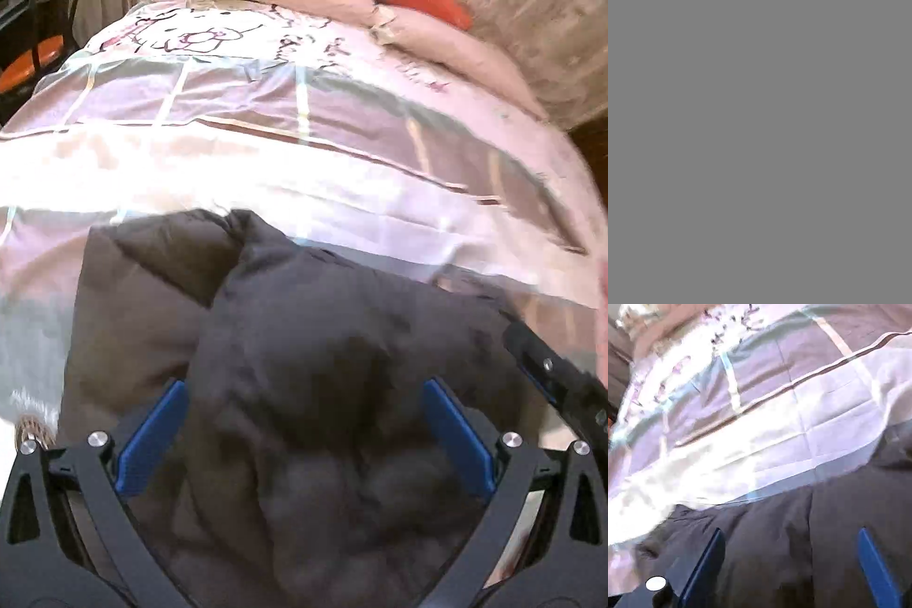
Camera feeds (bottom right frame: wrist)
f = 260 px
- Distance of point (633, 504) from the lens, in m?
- 0.531 meters.
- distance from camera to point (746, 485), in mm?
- 360 millimeters.
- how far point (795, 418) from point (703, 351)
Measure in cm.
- 41.7 centimeters.
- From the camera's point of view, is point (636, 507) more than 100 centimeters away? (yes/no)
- No.
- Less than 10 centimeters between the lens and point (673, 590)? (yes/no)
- Yes.
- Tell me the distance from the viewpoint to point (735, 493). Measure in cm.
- 36.5 centimeters.
